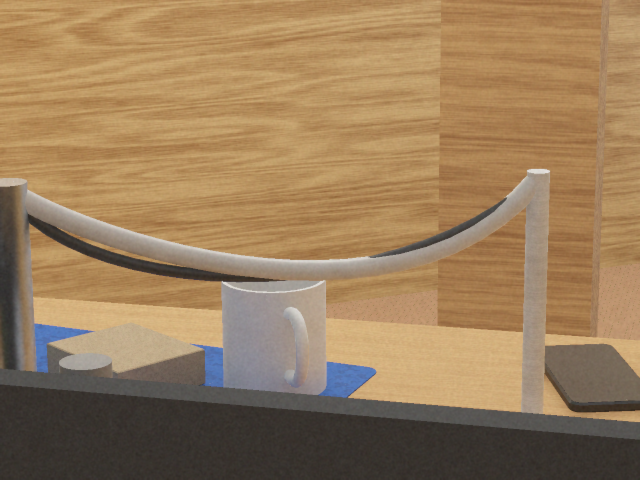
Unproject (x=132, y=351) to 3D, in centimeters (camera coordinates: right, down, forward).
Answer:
(-15.0, 8.9, 131.9)

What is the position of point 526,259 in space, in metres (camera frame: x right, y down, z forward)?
(0.134, 0.013, 1.070)

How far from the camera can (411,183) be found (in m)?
4.206

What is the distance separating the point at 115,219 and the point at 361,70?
2.348 feet

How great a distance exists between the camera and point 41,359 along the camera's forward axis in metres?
1.395

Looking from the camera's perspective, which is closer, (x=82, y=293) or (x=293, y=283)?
(x=293, y=283)

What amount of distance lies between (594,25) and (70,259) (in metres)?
1.586

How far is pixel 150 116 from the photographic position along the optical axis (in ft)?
12.737

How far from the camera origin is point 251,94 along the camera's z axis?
3.973m

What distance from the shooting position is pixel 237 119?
13.035ft

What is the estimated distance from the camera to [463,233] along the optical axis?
105.4 centimetres

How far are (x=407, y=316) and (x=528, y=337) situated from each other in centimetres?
300.4

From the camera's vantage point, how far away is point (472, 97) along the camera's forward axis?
2.847 m

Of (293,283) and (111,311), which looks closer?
(293,283)

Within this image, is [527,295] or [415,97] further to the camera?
[415,97]

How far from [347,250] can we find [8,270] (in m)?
3.193

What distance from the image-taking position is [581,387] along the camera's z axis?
129.7cm
